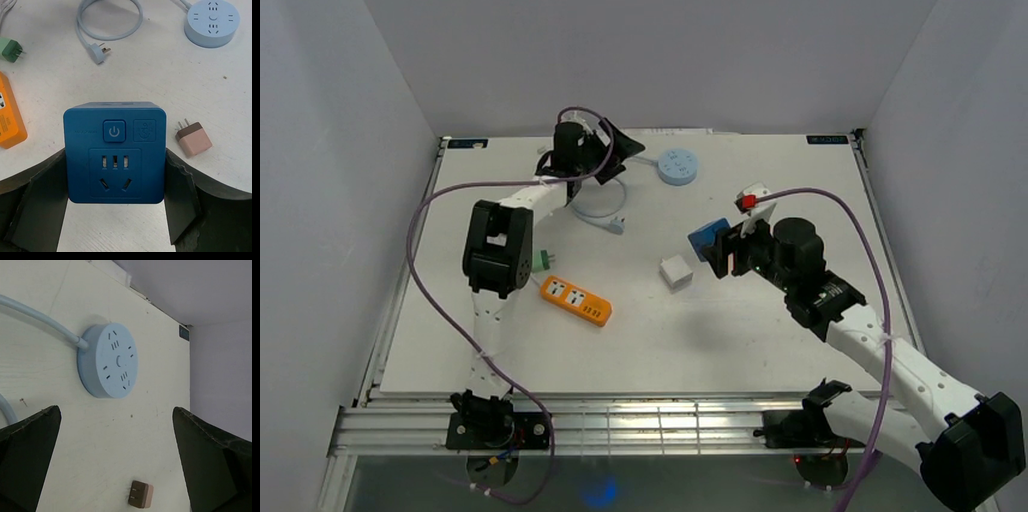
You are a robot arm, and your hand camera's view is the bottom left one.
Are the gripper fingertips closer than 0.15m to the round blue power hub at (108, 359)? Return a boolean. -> True
